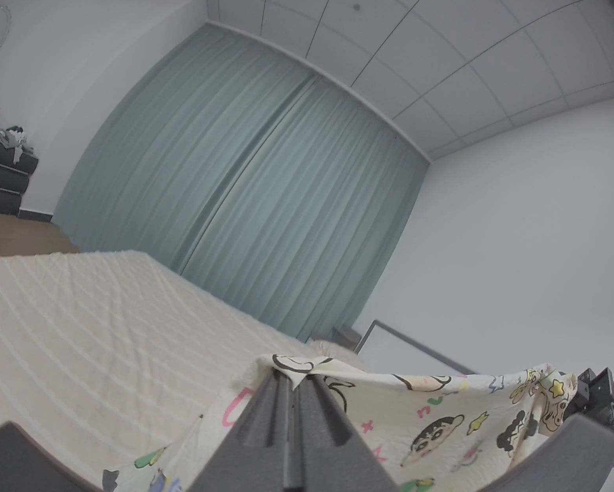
**Question:** Tell me the distance between the camera and the spot at 262,161.
A) 4 ft
B) 6 ft
**Answer:** B) 6 ft

**Question:** From the camera's point of view, which is nearer: the spot at 411,202 or the spot at 170,187?
A) the spot at 170,187
B) the spot at 411,202
**Answer:** A) the spot at 170,187

**Question:** How long would a straight line from the spot at 170,187 to the spot at 259,311 be?
A) 20 ft
B) 4 ft
C) 9 ft
**Answer:** B) 4 ft

